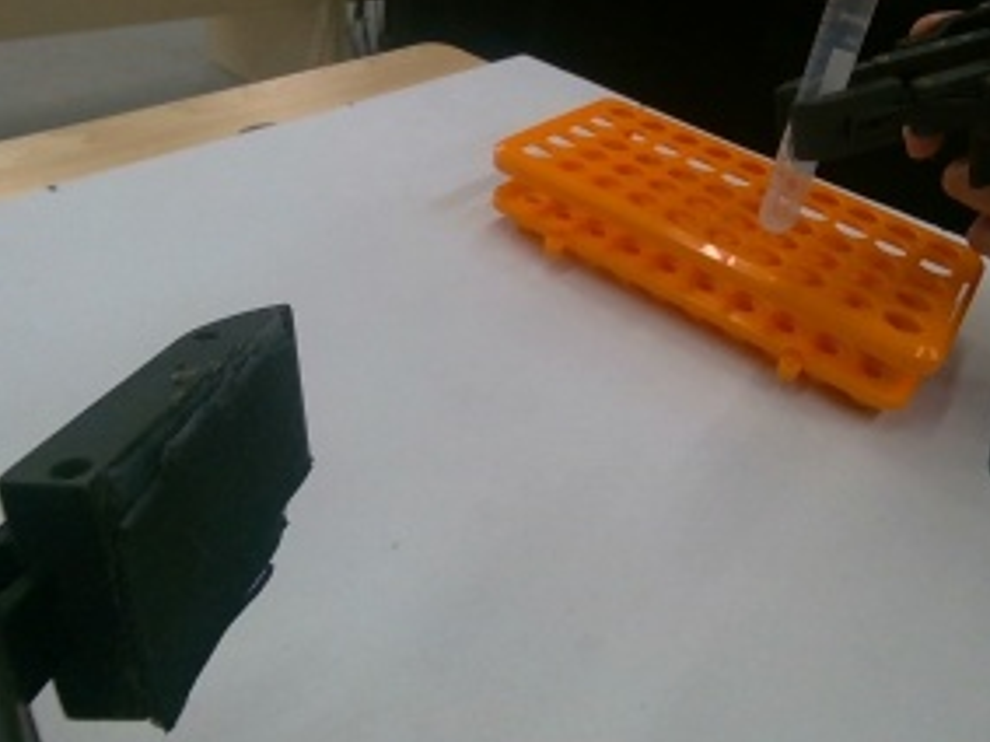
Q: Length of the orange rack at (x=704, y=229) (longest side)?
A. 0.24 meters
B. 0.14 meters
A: A.
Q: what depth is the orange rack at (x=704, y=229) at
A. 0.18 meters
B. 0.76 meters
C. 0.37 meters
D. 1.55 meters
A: C.
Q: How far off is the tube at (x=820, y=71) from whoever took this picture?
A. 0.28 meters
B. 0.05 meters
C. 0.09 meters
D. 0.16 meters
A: A.
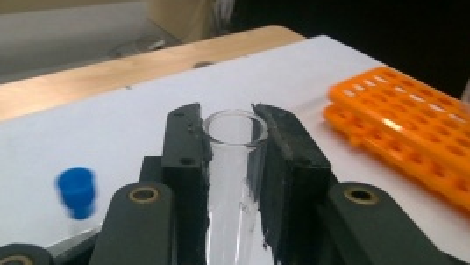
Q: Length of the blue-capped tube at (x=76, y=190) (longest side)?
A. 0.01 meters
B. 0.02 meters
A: B.
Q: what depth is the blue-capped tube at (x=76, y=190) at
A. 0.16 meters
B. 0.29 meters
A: A.
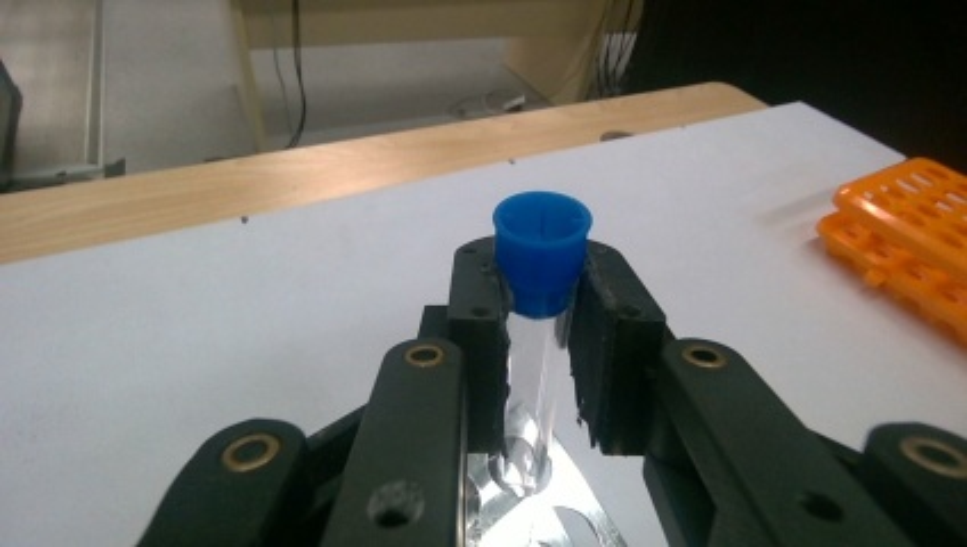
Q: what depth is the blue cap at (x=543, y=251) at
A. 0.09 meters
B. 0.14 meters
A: A.
